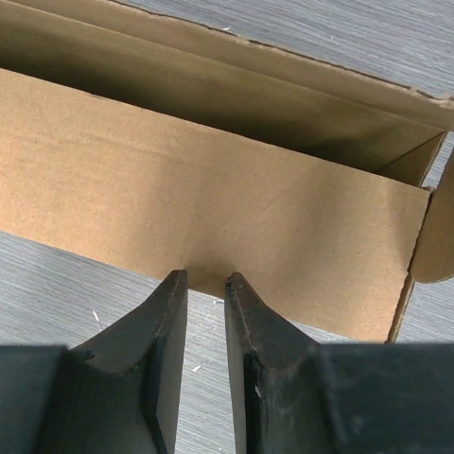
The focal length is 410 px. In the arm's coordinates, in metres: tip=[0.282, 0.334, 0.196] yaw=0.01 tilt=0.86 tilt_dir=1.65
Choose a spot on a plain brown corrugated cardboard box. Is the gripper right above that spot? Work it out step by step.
Plain brown corrugated cardboard box: pixel (159, 184)
Spot straight below the gripper: (203, 281)
Offset right in the picture ≈ -0.016 m
Offset up in the picture ≈ 0.035 m
Picture right, in the arm's axes = (cos(yaw), sin(yaw)) = (cos(0.01), sin(0.01)) = (1.000, 0.010)
Picture up, in the arm's axes = (-sin(yaw), cos(yaw)) = (-0.010, 1.000)
Move = offset right · picture right + offset up · picture up = -0.016 · (1.000, 0.010) + 0.035 · (-0.010, 1.000) = (-0.016, 0.035) m
New position = tip + move = (0.282, 0.334) + (-0.016, 0.035) = (0.266, 0.369) m
Distance to move = √((-0.016)² + 0.035²) = 0.038 m
Lined up (within 0.02 m)? 0.038 ≥ 0.02, so no
